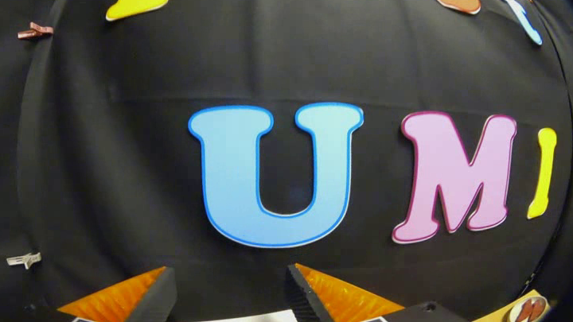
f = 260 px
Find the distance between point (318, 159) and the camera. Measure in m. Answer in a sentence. Relative to the camera, point (318, 159) sits at a depth of 0.453m.
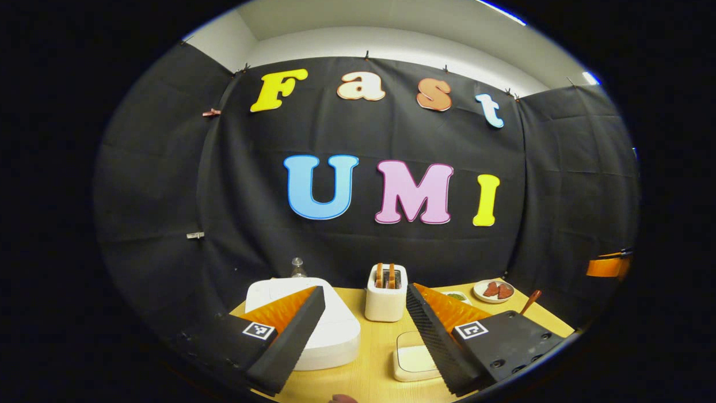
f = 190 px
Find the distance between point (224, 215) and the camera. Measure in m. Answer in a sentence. Relative to the camera, point (224, 215) sits at a depth of 0.737m.
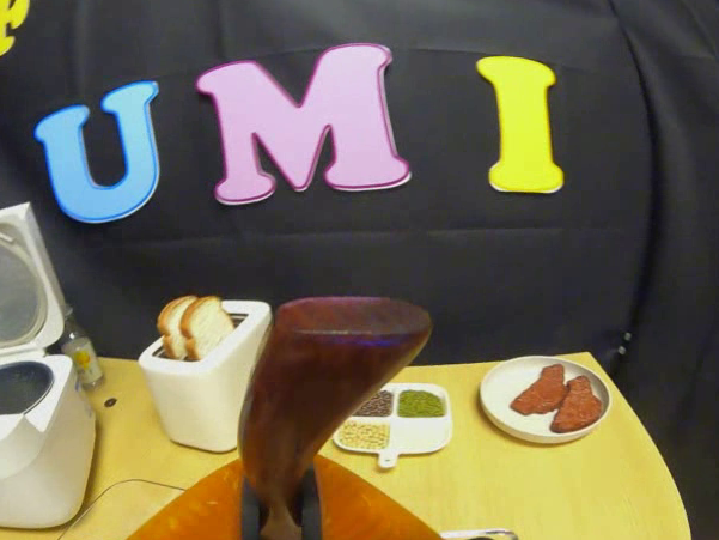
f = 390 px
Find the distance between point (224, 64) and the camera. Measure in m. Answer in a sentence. Relative to the camera, point (224, 64) sits at a depth of 0.586m.
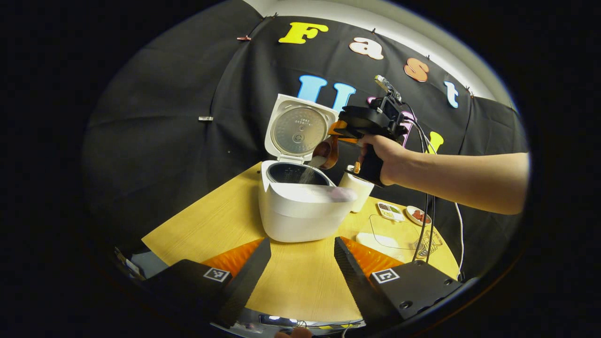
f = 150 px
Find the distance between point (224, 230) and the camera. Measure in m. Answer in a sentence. Relative to the camera, point (224, 230) sits at a depth of 0.336m.
